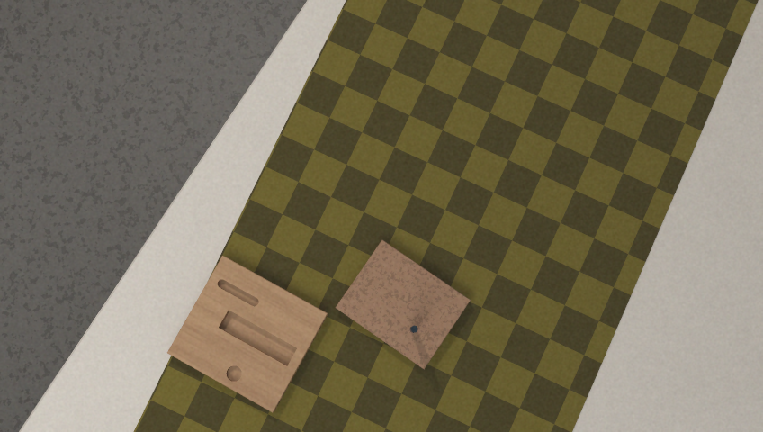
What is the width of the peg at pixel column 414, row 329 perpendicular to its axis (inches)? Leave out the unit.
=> 0.2
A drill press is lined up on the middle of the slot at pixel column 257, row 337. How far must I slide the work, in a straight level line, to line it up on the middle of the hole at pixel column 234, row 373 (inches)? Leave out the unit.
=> 1.3
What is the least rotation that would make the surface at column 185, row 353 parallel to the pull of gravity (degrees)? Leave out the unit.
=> 90
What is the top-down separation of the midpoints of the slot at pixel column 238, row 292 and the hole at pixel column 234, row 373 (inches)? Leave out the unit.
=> 2.5
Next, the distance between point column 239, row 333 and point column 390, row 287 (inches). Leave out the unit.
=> 5.0
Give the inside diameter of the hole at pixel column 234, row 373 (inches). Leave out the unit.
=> 0.5
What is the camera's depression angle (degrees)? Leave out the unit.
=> 82
